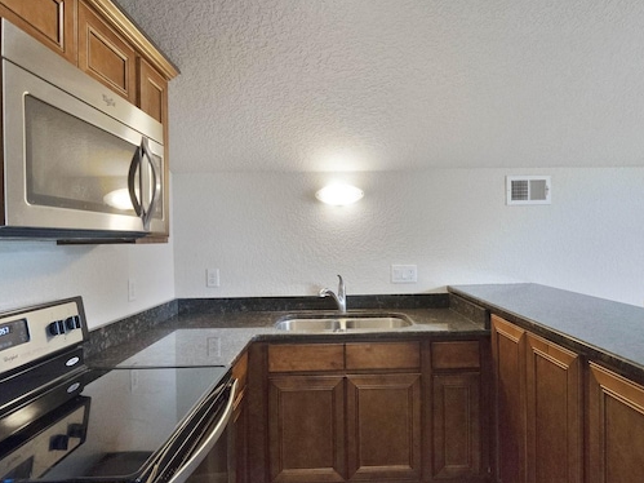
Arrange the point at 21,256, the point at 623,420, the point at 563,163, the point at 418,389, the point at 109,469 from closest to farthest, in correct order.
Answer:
1. the point at 109,469
2. the point at 623,420
3. the point at 21,256
4. the point at 418,389
5. the point at 563,163

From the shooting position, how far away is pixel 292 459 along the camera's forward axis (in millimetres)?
1955

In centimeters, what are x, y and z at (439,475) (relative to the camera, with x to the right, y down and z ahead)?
(60, 119, 192)

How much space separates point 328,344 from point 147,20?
1640 mm

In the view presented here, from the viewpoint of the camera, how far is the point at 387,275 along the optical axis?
8.32 feet

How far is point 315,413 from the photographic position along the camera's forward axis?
76.9 inches

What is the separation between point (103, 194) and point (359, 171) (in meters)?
1.66

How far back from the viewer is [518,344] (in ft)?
5.18

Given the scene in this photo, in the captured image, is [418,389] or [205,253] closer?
[418,389]

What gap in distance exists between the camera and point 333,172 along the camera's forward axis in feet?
8.23

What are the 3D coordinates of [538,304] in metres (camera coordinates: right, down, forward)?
(1.03, 0.29, 1.75)

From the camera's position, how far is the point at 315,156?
2.34 m

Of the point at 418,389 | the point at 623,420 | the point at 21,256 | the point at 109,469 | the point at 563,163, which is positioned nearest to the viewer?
the point at 109,469

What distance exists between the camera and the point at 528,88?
1871mm

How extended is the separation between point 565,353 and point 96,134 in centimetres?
158

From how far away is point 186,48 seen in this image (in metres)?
1.69

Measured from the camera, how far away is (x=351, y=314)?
8.00ft

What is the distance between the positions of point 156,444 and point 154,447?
0.04 feet

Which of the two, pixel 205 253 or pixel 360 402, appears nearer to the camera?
pixel 360 402

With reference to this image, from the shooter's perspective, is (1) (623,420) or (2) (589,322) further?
(2) (589,322)

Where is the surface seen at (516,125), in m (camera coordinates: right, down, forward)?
(1.10, -0.65, 2.10)

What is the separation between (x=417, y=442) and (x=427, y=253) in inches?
44.6

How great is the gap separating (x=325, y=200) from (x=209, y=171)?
77 cm
